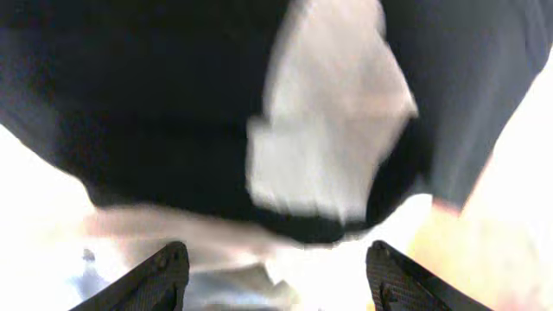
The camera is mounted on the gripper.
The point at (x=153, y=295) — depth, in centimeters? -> I'd say 7.4 cm.
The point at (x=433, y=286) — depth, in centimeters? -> I'd say 6.5 cm.
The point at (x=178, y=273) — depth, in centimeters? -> I'd say 9.3 cm.
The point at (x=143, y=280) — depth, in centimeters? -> I'd say 6.8 cm.
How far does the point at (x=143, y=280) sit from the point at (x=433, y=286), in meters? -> It comes to 0.070 m.
